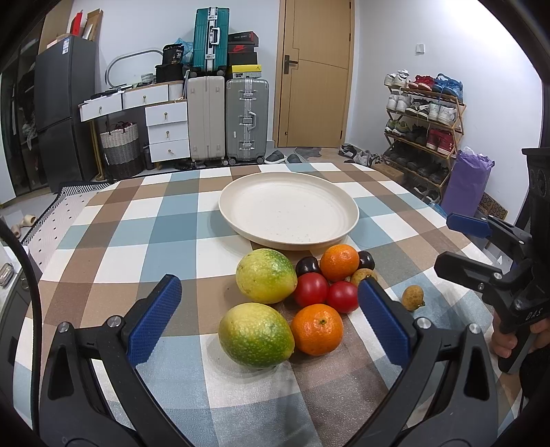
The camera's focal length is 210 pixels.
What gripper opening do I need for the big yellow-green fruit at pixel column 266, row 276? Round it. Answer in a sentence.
The span of the big yellow-green fruit at pixel column 266, row 276 from edge to edge is 5 cm.

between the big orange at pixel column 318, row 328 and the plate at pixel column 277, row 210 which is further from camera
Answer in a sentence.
Comparing the plate at pixel column 277, row 210 and the big orange at pixel column 318, row 328, the more distant object is the plate.

